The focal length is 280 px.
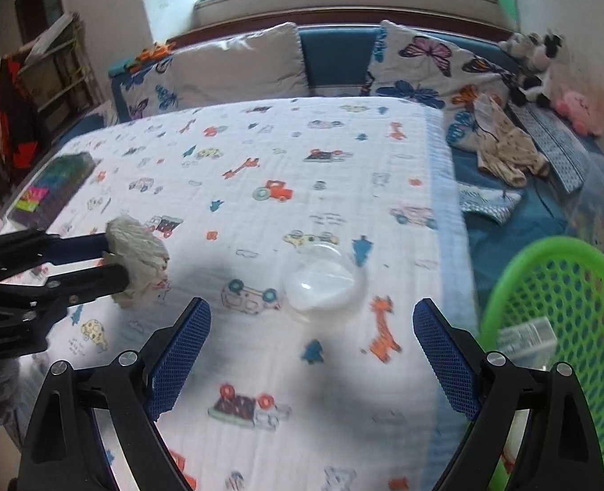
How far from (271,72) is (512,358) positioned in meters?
1.148

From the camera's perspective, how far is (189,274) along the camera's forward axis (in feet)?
0.802

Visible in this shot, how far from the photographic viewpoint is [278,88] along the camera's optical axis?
3.186 feet

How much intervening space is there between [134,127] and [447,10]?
182.9cm

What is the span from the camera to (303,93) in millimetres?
1006

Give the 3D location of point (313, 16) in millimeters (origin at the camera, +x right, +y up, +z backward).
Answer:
(49, 1169, -1052)

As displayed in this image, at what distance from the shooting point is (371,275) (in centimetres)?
22.1

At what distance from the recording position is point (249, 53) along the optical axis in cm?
90.3

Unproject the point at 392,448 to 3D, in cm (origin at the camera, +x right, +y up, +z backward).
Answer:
(5.7, -13.3, -13.6)

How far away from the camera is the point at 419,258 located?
0.223m

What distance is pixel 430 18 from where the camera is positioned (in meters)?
0.904

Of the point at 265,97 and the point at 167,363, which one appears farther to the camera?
the point at 265,97

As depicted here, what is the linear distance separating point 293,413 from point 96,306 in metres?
0.229

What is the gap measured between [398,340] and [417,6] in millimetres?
1887

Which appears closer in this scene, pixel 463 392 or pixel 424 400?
pixel 463 392

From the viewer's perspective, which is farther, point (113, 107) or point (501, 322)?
point (113, 107)

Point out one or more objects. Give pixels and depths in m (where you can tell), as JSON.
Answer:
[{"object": "green mesh basket", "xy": [578, 322]}, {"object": "carton", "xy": [529, 335], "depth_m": 0.213}, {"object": "clear plastic dome lid", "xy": [324, 284]}]

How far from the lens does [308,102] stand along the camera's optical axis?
0.452 m
